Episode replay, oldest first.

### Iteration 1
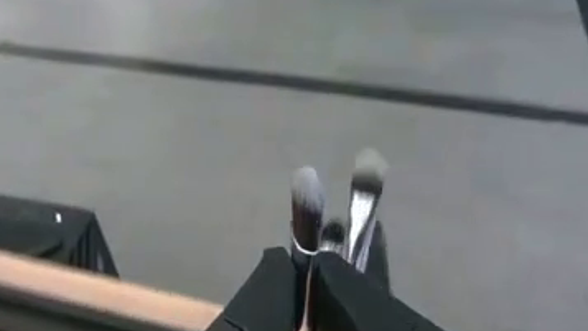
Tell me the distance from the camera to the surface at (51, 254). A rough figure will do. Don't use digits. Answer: Seventy centimetres.
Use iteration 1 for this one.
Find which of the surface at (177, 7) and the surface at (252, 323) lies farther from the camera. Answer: The surface at (177, 7).

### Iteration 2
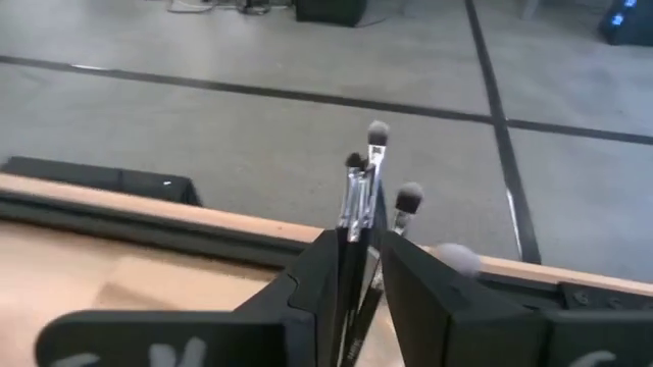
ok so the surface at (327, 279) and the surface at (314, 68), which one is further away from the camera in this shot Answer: The surface at (314, 68).
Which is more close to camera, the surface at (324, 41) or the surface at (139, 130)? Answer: The surface at (139, 130).
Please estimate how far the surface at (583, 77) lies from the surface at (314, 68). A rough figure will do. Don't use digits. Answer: One hundred sixty-five centimetres.
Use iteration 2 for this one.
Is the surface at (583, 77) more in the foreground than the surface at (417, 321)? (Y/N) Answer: N.

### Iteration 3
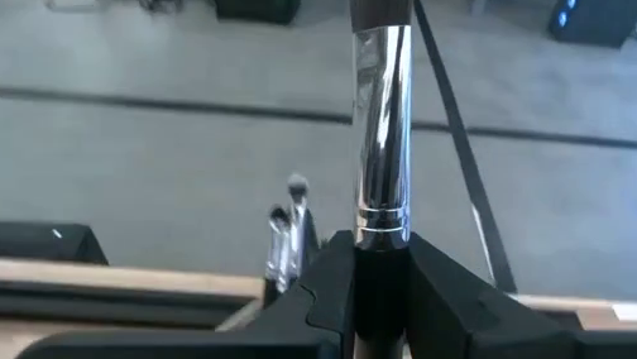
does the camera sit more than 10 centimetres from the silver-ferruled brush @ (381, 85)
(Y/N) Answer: N.
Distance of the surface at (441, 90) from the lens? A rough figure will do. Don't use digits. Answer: Two hundred twelve centimetres.
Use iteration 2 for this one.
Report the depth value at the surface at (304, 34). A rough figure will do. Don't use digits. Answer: Two hundred twenty-eight centimetres.
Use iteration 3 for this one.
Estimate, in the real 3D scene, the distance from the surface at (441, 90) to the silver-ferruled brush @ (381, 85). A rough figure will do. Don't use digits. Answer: Two hundred eighteen centimetres.
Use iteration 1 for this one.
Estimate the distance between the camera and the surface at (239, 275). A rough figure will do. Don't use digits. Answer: One hundred twenty-eight centimetres.
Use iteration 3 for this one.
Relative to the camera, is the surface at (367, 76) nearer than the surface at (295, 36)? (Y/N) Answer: Y.
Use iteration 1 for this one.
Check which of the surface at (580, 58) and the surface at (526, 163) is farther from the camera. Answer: The surface at (580, 58).
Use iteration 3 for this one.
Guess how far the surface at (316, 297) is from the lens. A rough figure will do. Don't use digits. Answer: Seven centimetres.
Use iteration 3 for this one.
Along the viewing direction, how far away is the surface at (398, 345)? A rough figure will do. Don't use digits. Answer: Ten centimetres.
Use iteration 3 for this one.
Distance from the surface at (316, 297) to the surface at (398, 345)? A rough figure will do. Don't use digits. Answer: Four centimetres.
